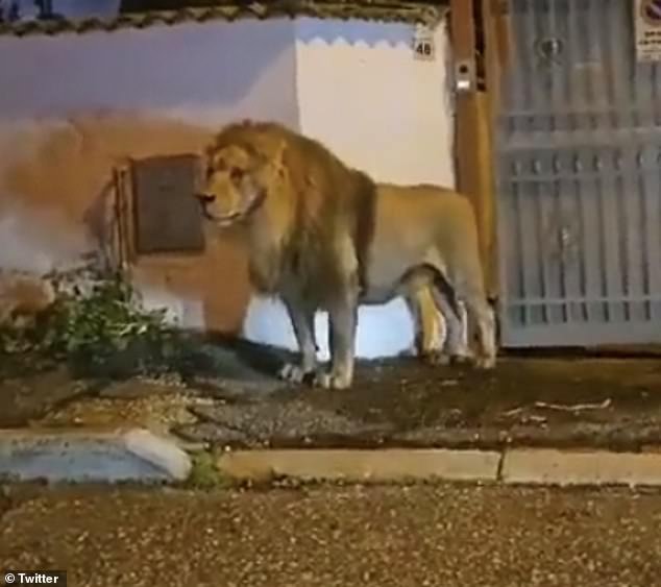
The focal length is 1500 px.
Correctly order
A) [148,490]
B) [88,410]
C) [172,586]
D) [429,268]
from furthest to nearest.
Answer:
[429,268] > [88,410] > [148,490] > [172,586]

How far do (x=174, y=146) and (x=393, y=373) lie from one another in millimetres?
977

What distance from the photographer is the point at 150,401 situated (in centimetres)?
380

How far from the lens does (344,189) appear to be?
13.2ft

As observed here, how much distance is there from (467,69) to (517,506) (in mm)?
2286

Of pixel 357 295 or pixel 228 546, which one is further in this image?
pixel 357 295

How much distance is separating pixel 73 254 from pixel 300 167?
113cm

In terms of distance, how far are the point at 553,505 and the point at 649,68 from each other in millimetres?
2423

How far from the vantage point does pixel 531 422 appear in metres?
3.56

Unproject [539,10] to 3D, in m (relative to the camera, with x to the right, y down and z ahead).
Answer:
(0.69, -0.93, 4.95)

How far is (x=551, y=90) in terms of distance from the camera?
4961mm

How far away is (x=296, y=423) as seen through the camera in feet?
11.7

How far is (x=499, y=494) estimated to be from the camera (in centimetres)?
296

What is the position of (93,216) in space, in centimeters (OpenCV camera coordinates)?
(-74, -24, 470)

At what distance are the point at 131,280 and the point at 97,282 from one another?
0.35 feet

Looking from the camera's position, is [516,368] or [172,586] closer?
[172,586]

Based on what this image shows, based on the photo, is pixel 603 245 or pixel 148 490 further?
pixel 603 245

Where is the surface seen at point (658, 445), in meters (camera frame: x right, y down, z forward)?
(0.71, 0.33, 3.26)

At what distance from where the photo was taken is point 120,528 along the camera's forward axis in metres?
2.81

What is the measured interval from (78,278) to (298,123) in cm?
86

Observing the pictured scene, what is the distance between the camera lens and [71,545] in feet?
8.95

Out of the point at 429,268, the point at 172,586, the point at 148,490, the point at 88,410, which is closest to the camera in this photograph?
the point at 172,586

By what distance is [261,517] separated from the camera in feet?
9.32
